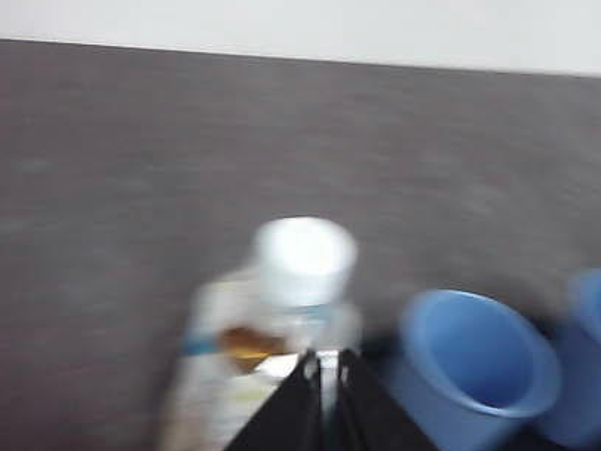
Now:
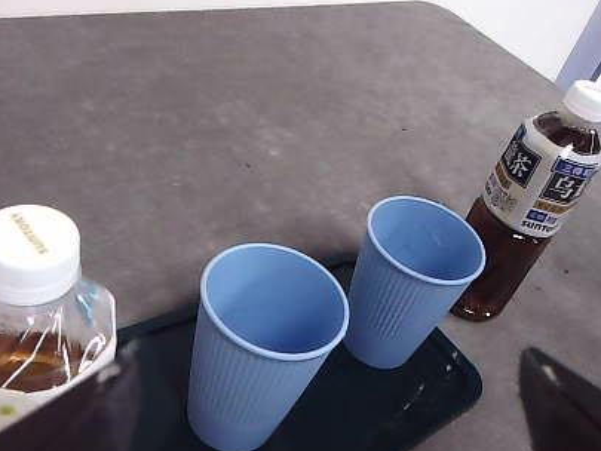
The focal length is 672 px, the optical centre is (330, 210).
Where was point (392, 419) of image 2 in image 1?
out of view
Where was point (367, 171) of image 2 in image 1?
[573, 243]
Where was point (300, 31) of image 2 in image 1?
[521, 96]
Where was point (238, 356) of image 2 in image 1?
[435, 395]
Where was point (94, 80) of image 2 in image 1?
[325, 119]
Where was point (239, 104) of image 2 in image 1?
[452, 158]
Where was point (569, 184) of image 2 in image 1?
out of view
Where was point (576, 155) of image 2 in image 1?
out of view
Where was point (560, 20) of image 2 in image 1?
out of view
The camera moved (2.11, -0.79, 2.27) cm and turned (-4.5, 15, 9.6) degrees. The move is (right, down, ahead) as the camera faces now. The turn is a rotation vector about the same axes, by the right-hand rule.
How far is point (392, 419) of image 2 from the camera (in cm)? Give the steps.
Same point in image 1: out of view, so can't triangulate
Depth ~ 46.3 cm
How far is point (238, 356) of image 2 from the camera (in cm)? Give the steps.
Same point in image 1: (435, 395)
Lens distortion: small
With the camera's turn undone = (435, 395) rotated by (4.5, -15, -9.6) degrees = (283, 333)
Disparity in x = 283 - 238 = 45 px
Pixels from centre = 283 - 330 = -47 px
Depth = (focal length * move right - pixels from centre * move ahead) / disparity = (672 * 2.11 - (-47) * 2.27) / 45 = (1417.92 - (-106.69)) / 45 = 1524.61 / 45 = 33.9 cm
